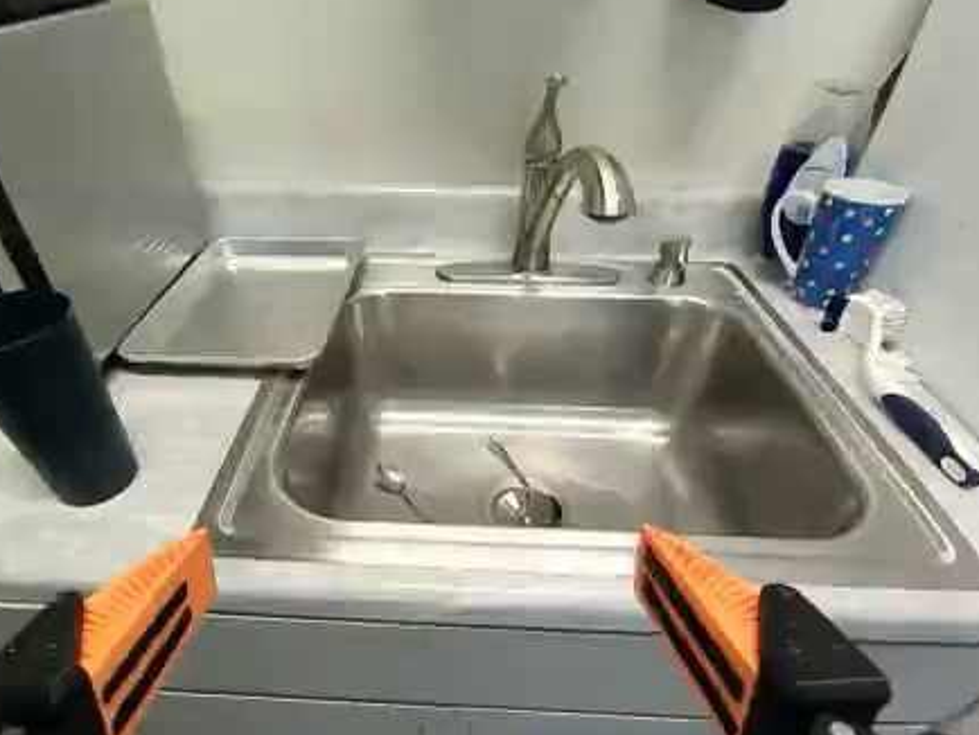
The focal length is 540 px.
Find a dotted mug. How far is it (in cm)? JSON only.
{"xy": [853, 215], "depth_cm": 62.8}
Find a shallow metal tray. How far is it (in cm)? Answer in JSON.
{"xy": [256, 305], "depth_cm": 73.2}
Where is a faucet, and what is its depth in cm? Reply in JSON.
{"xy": [531, 251], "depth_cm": 74.2}
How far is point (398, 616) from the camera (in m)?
0.432
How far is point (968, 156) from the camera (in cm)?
54.3
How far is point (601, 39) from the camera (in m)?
0.690
